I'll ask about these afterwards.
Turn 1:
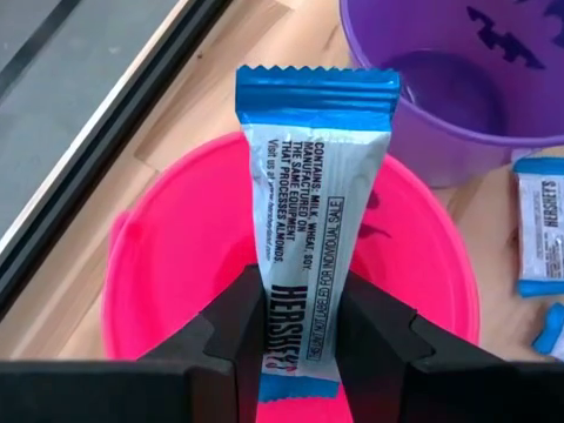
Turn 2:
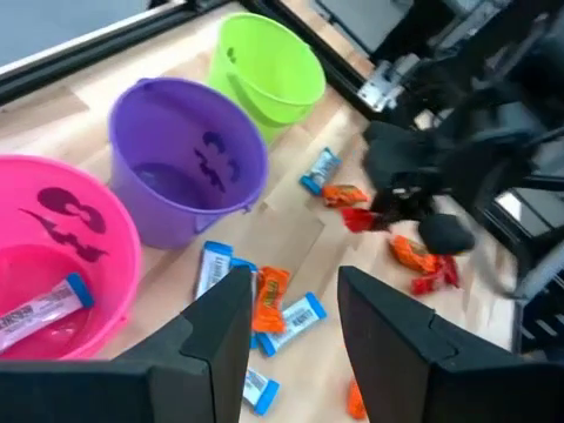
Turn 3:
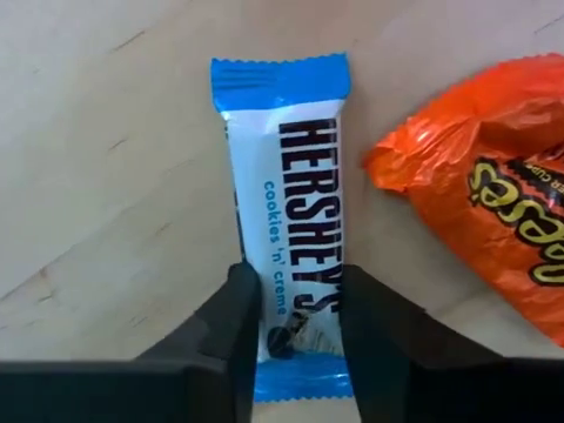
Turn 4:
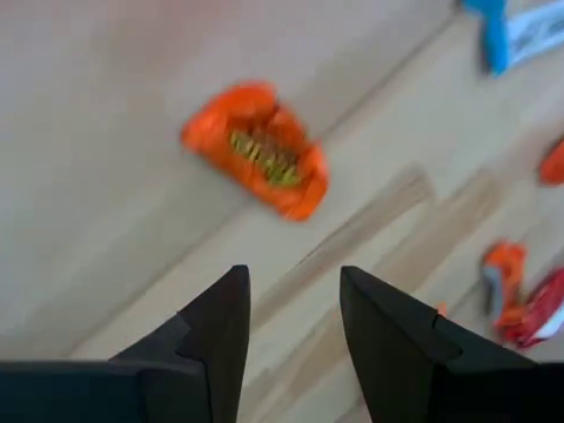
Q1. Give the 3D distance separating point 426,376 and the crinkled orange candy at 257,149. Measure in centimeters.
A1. Roughly 14.8 cm.

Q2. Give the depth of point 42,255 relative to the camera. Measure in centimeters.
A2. Estimated at 17.8 cm.

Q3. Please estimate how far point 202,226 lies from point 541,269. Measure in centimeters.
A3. That's roughly 30.8 cm.

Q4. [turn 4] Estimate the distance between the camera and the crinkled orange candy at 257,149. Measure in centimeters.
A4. Looks like 19.3 cm.

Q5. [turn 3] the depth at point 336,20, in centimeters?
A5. Its depth is about 9.3 cm.

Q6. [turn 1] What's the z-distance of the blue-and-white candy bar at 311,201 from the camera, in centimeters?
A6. Depth: 7.7 cm.

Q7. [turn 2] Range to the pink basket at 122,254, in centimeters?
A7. I'd estimate 28.0 cm.

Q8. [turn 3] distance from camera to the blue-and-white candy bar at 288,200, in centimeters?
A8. Its depth is about 9.0 cm.

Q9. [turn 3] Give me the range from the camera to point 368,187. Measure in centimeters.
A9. Approximately 10.4 cm.

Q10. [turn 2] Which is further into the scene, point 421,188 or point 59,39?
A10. It's point 59,39.

